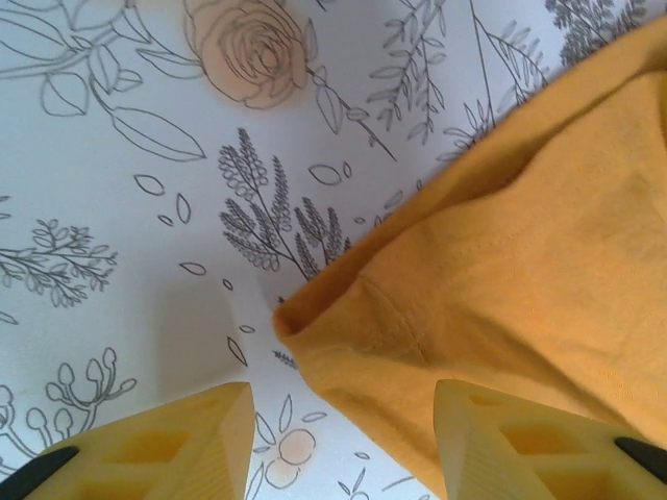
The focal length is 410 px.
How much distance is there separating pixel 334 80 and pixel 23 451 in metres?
0.112

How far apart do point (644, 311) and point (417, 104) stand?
12.0 cm

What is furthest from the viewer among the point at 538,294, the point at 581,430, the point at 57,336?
the point at 538,294

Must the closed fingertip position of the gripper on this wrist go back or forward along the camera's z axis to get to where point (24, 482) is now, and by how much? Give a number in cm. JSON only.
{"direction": "back", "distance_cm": 3.7}

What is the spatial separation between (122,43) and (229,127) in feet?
0.091

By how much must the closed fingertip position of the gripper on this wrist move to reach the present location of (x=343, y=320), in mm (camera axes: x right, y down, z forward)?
(0, -16, 14)

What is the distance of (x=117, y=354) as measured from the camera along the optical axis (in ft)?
0.304

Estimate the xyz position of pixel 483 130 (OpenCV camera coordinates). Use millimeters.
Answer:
(44, -37, 123)

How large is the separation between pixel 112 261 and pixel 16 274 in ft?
0.059

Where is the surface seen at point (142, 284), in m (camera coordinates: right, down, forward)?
(-0.045, 0.008, 0.093)

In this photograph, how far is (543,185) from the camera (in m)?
0.127

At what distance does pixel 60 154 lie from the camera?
85mm

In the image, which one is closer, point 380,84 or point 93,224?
point 93,224

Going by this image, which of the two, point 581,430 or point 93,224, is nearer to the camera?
point 581,430

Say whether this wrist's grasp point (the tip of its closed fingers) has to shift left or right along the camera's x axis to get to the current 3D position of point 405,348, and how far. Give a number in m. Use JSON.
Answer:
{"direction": "right", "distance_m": 0.018}

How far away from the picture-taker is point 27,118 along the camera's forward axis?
0.269ft

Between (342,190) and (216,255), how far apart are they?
3.7 cm

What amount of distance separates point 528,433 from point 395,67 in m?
0.093

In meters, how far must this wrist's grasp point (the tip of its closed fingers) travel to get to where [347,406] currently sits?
0.022

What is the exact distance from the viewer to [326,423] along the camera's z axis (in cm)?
11.4

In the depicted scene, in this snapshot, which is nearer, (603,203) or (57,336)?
(57,336)

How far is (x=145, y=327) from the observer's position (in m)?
0.094

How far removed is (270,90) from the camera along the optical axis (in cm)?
9.9

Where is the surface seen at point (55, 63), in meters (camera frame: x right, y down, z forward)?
(-0.058, -0.039, 0.083)

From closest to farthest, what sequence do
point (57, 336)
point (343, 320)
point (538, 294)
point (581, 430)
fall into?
point (581, 430) < point (57, 336) < point (343, 320) < point (538, 294)

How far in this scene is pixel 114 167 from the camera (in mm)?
88

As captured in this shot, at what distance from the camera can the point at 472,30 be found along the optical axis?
11.8 centimetres
